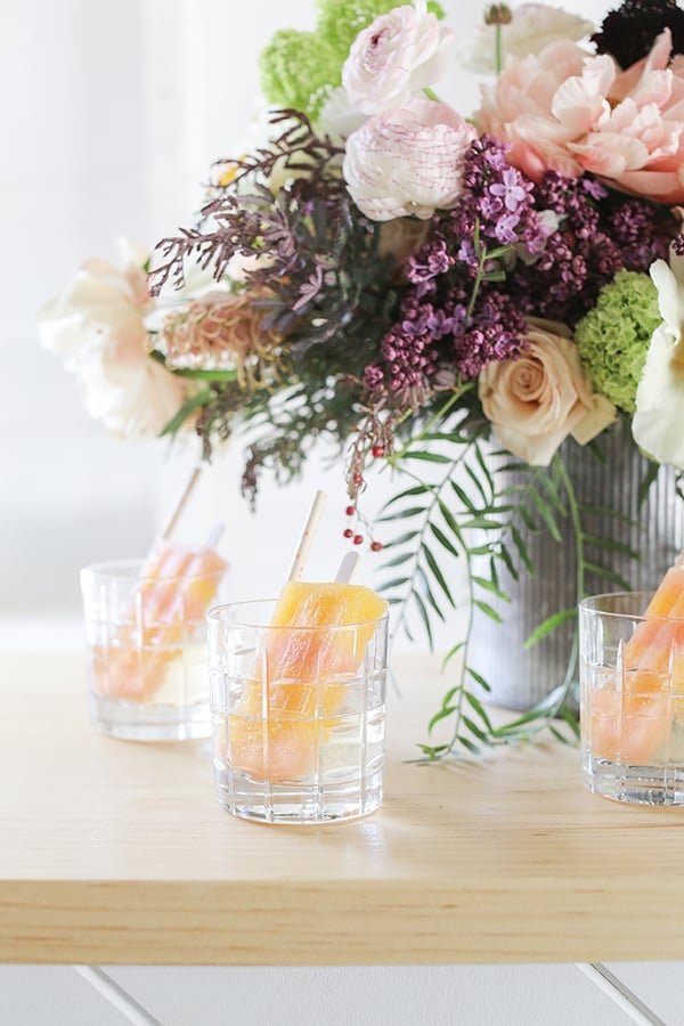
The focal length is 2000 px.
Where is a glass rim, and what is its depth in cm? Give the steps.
Pixel: (266, 626)
Edge pixels: (206, 612), (387, 621)
Size in pixels = sqrt((387 - 206)**2 + (621 - 612)**2) = 181 px
Actual size ~ 8.5 cm
Distance from the camera = focal length * actual size / size in pixels = 2000 * 8.5 / 181 = 93.9 cm
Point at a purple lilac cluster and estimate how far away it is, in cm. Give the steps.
Pixel: (531, 262)
Edge pixels: (365, 372), (638, 198)
Size in pixels = sqrt((638 - 365)**2 + (372 - 198)**2) = 324 px
Actual size ~ 15.7 cm
Distance from the camera = focal length * actual size / size in pixels = 2000 * 15.7 / 324 = 96.9 cm
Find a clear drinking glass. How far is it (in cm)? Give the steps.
Pixel: (296, 715)
Edge pixels: (271, 601), (319, 822)
Size in pixels = sqrt((319 - 271)**2 + (822 - 601)**2) = 226 px
Actual size ~ 10.3 cm
Distance from the camera = focal length * actual size / size in pixels = 2000 * 10.3 / 226 = 91.2 cm
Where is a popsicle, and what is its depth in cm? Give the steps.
Pixel: (301, 673)
Edge pixels: (255, 778), (353, 559)
Size in pixels = sqrt((353 - 255)**2 + (778 - 559)**2) = 240 px
Actual size ~ 10.8 cm
Distance from the camera = focal length * actual size / size in pixels = 2000 * 10.8 / 240 = 90.0 cm
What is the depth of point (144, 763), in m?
1.01
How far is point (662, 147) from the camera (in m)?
0.95
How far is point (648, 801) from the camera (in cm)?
93.7
